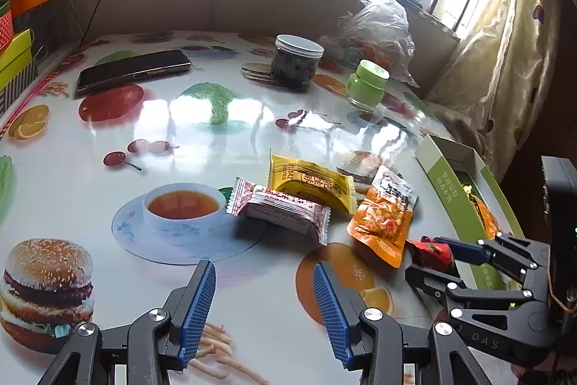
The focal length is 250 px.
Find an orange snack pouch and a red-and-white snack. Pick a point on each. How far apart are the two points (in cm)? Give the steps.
Orange snack pouch: at (379, 223), depth ≈ 19.0 cm
Red-and-white snack: at (307, 217), depth ≈ 16.7 cm
Difference in the image plane ≈ 6.7 cm
Depth difference = 19.0 − 16.7 = 2.3 cm
Straight-line distance = √(difference in the image plane² + depth difference²) = √(6.7² + 2.3²) = 7.1 cm
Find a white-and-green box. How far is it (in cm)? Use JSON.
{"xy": [442, 157], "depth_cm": 23.6}
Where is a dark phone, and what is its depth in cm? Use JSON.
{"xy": [105, 75], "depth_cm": 24.8}
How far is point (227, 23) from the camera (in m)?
0.447
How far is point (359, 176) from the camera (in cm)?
23.3
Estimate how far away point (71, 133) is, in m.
0.193
